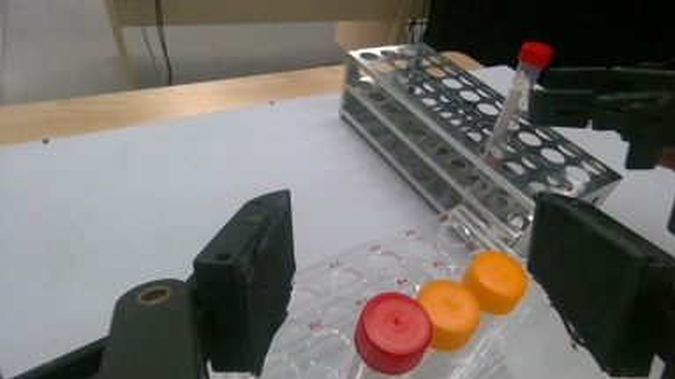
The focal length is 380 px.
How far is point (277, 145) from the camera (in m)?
0.36
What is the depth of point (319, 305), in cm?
17.2
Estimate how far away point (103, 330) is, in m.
0.21
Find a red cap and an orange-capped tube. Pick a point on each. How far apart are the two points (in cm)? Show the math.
Red cap: at (393, 328), depth ≈ 10.5 cm
Orange-capped tube: at (496, 279), depth ≈ 13.0 cm
Gap in the image plane ≈ 3.7 cm
Depth gap = 13.0 - 10.5 = 2.5 cm
Straight-line distance = √(gap in the image plane² + depth gap²) = √(3.7² + 2.5²) = 4.5 cm
